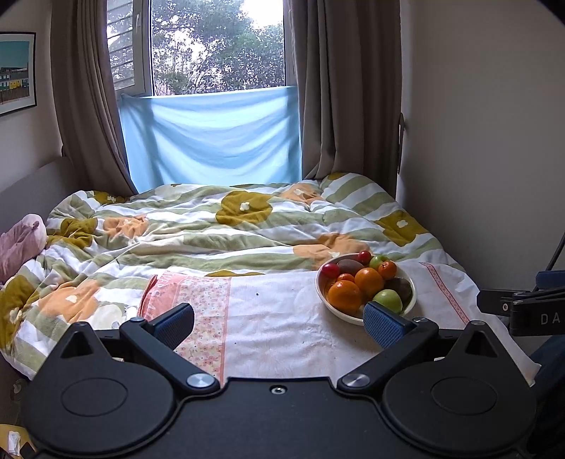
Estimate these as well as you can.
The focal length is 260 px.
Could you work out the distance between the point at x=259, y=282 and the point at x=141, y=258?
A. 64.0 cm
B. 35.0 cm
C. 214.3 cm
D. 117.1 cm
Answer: A.
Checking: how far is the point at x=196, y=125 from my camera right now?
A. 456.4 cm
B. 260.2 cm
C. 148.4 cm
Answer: C.
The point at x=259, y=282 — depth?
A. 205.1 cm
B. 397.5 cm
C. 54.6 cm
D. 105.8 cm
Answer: C.
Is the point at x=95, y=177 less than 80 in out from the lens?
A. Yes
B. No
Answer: A.
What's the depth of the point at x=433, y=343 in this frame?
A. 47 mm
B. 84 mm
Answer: B.
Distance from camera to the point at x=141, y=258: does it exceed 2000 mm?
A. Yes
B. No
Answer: B.
